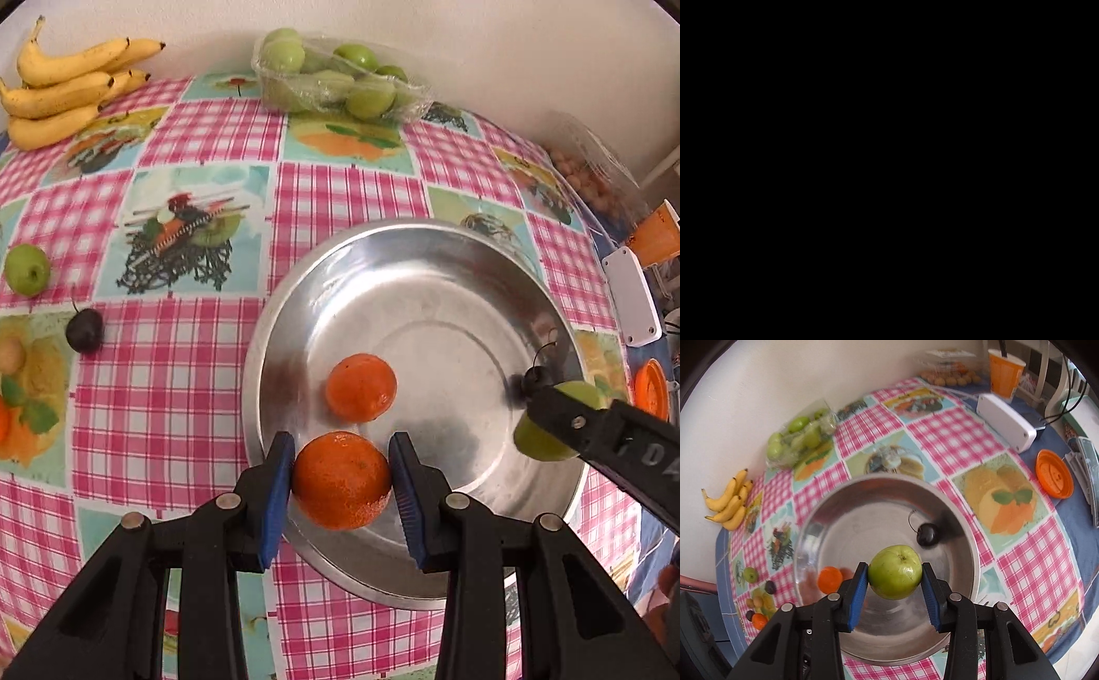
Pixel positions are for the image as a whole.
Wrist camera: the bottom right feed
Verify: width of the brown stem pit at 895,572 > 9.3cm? nope
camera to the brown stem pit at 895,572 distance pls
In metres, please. 0.098m from the camera.
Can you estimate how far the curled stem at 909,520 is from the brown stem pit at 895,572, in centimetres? It's about 11.0cm.
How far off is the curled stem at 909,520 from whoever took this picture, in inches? Somewhere near 7.9in.
